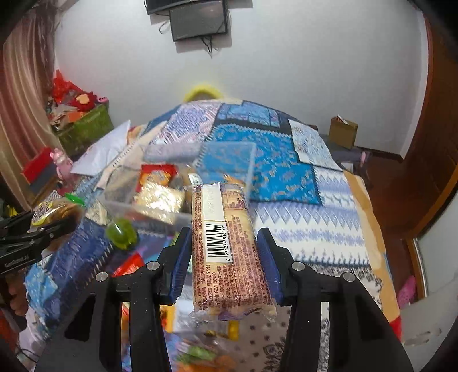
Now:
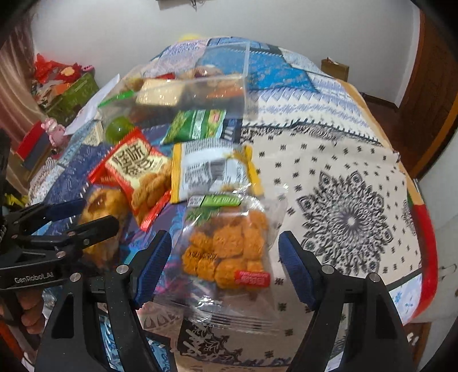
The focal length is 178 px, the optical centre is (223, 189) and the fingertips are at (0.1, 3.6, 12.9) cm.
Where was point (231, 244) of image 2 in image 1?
out of view
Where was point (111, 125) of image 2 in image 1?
[112, 225]
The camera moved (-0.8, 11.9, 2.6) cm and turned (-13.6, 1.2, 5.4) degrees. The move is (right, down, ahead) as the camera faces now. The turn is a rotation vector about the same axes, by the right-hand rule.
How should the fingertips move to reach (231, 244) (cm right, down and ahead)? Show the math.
Same point in image 1: out of view, so can't triangulate
Estimated depth: about 10.7 cm
Right of the camera = (x - centre x) * depth / focal length = (231 - 223) * 10.7 / 178 = 0.5 cm
Down from the camera = (y - centre y) * depth / focal length = (244 - 189) * 10.7 / 178 = 3.3 cm
From the fingertips = (right, down, depth) - fingertips = (0.5, 3.3, 10.7) - (0.1, 3.6, 12.9) = (0.4, -0.3, -2.2) cm
Between the fingers? yes
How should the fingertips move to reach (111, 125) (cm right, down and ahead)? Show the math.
Same point in image 1: (112, 225)
Lens distortion: too large to triangulate
Estimated depth: about 21.9 cm
Right of the camera: about -17.2 cm
Down from the camera: about -9.9 cm
From the fingertips = (right, down, depth) - fingertips = (-17.2, -9.9, 21.9) - (0.1, 3.6, 12.9) = (-17.3, -13.5, 9.0) cm
Between the fingers? no
